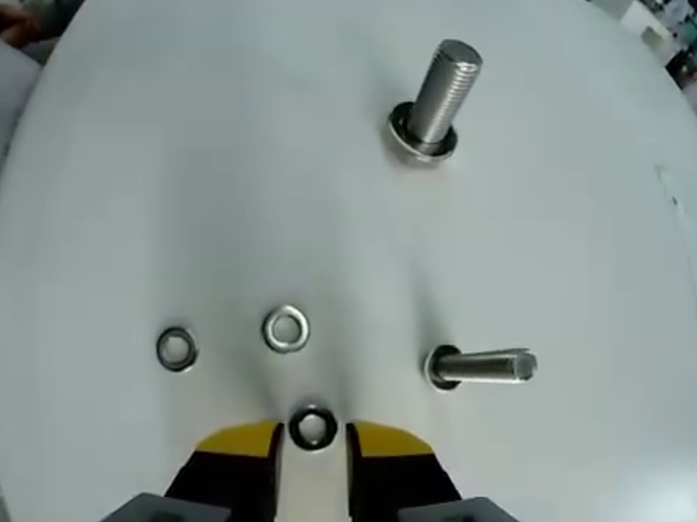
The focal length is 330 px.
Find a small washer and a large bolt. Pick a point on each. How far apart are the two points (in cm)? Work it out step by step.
Small washer: at (284, 314), depth ≈ 13.2 cm
Large bolt: at (420, 123), depth ≈ 13.1 cm
Offset across the image ≈ 10.3 cm
Depth offset = 13.2 - 13.1 = 0.1 cm
Straight-line distance = √(offset across the image² + depth offset²) = √(10.3² + 0.1²) = 10.3 cm
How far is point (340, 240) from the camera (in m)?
0.14
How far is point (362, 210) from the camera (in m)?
0.14
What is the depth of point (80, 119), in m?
0.17
